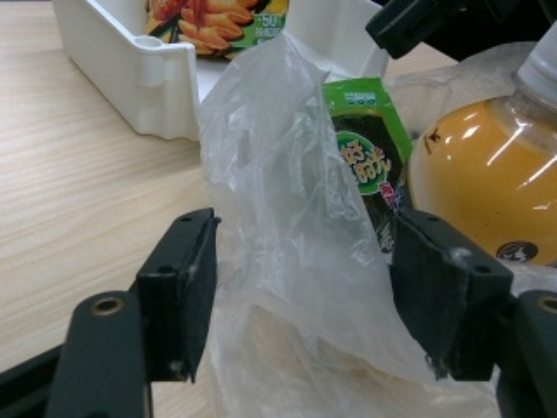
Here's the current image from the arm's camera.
[request] Tell me the distance from the viewpoint to the spot at pixel (120, 234).
[reply] 0.221 meters
[request] Tell me the distance from the viewpoint to the spot at pixel (439, 201).
[reply] 0.119 meters
[request] Tell me the distance from the viewpoint to the spot at pixel (164, 63).
[reply] 0.233 meters
[request] Tell me the distance from the viewpoint to the spot at pixel (63, 98).
[reply] 0.299 meters
[request] Tell me the distance from the viewpoint to the spot at pixel (415, 180).
[reply] 0.129 meters
[request] Tell me the distance from the viewpoint to the spot at pixel (187, 251).
[reply] 0.079 meters
[request] what is distance of the spot at pixel (63, 121) to the camera
[reply] 0.280 meters
[request] How far is the spot at pixel (187, 251) to the spot at pixel (415, 180)?
[reply] 0.084 meters
